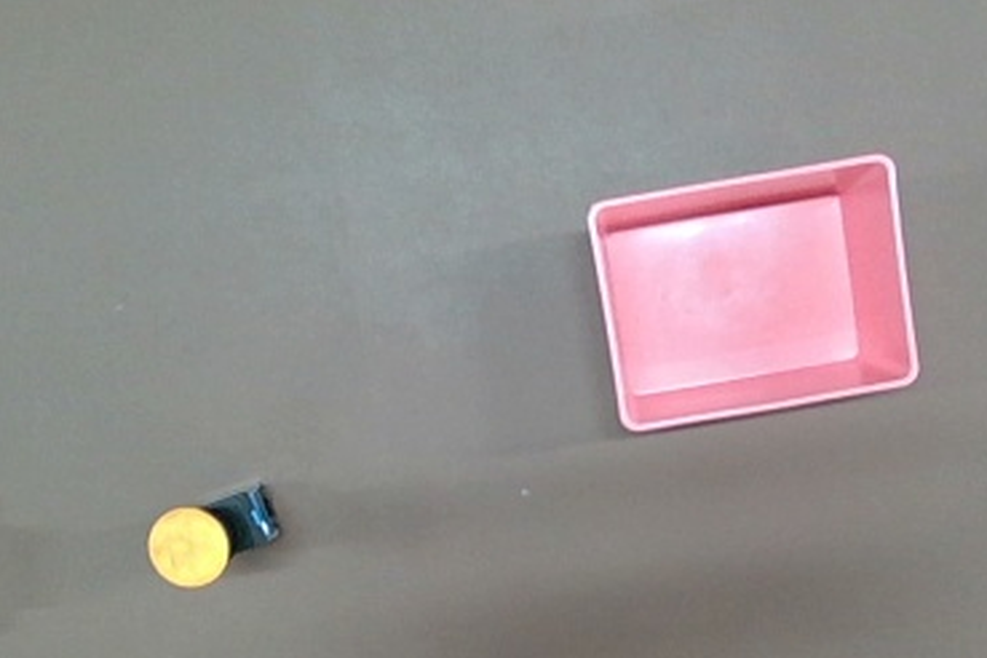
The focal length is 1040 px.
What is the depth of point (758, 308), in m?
0.554
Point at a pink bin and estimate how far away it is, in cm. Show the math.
Location: (755, 290)
Opposite edges: (607, 318), (902, 269)
Span in pixels = sqrt((902 - 607)**2 + (318 - 269)**2) = 299 px
True span ~ 15.2 cm
Distance = focal length * true span / span in pixels = 1040 * 15.2 / 299 = 52.9 cm
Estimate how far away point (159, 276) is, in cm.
54.7
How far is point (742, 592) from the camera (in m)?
0.579
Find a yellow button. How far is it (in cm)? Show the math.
Location: (185, 544)
Opposite edges: (148, 548), (228, 548)
Span in pixels = 228 - 148 = 80 px
True span ~ 3.9 cm
Distance = focal length * true span / span in pixels = 1040 * 3.9 / 80 = 50.7 cm
